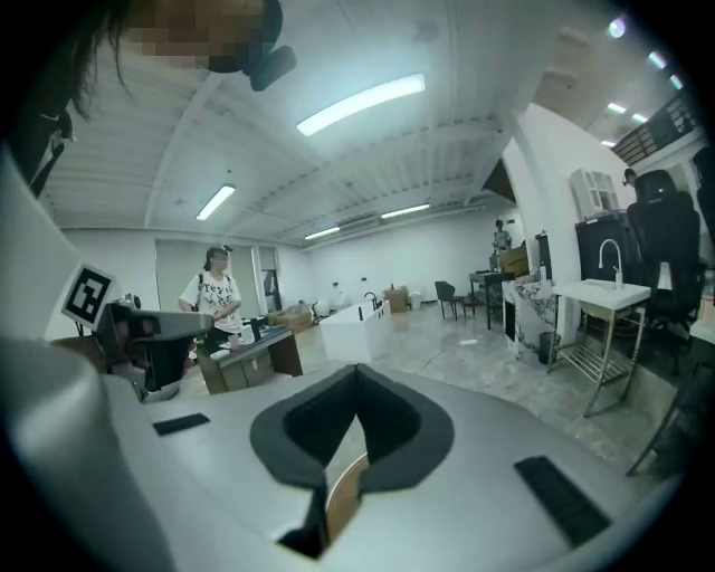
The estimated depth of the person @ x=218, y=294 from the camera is 48.8 in.
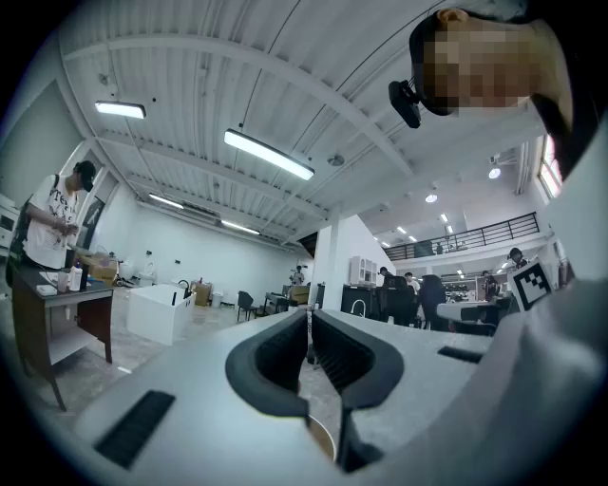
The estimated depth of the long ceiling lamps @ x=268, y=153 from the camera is 55.8 in.
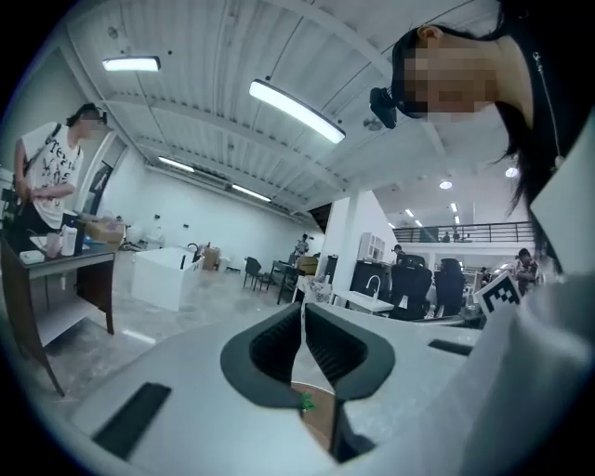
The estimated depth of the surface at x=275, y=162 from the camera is 103.1 in.
